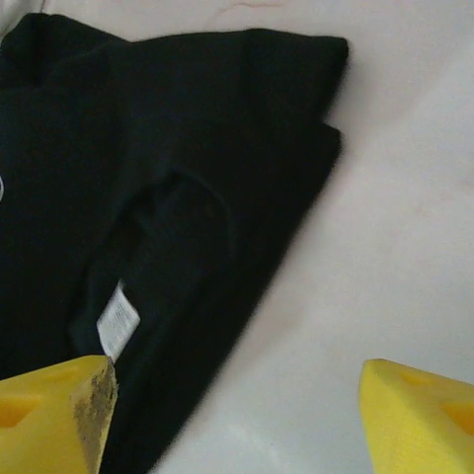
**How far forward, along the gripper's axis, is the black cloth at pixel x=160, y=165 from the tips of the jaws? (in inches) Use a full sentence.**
Ignoring sideways offset, the black cloth at pixel x=160, y=165 is ahead of the fingertips along the tool axis by 3.3 inches.

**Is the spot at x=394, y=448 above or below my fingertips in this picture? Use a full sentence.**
The spot at x=394, y=448 appears below the fingertips in the picture.

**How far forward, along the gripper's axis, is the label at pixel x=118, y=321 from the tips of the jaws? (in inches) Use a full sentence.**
Ignoring sideways offset, the label at pixel x=118, y=321 is ahead of the fingertips along the tool axis by 2.8 inches.

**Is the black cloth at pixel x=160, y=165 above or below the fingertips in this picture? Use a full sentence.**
In the picture, the black cloth at pixel x=160, y=165 is above the fingertips.

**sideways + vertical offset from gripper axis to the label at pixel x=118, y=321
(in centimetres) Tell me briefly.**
You'd move 5.4 centimetres to the left and 4.2 centimetres down.

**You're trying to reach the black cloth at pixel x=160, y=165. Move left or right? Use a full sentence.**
In the photo, the black cloth at pixel x=160, y=165 is found to the left of the gripper.

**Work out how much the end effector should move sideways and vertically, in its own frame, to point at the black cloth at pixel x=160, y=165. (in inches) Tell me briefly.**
Go 1.2 inches to the left and 1.1 inches up.

